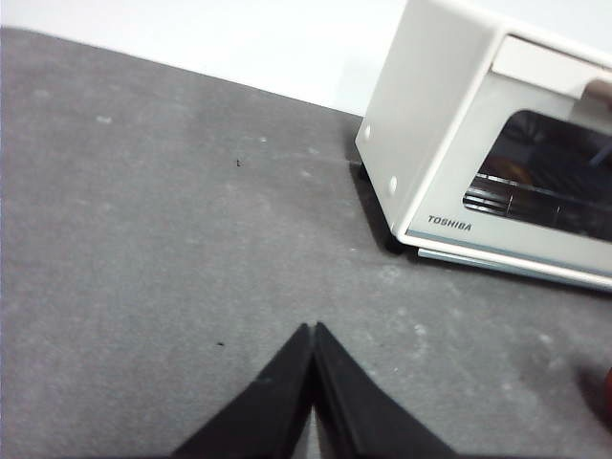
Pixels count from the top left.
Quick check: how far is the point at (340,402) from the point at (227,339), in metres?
0.203 metres

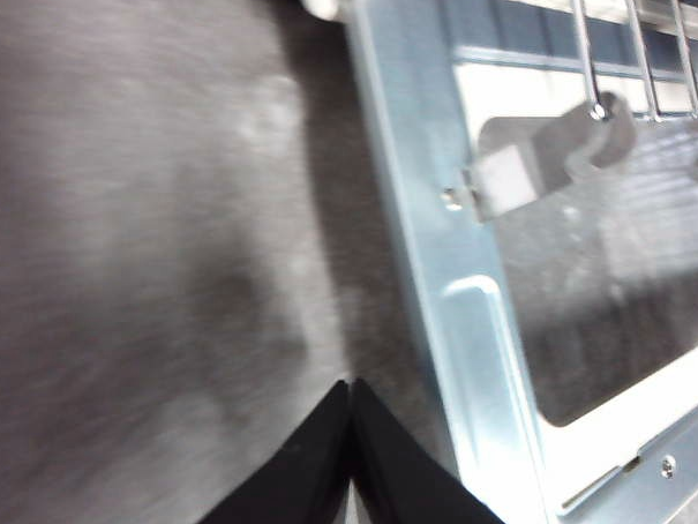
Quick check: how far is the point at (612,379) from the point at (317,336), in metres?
0.148 metres

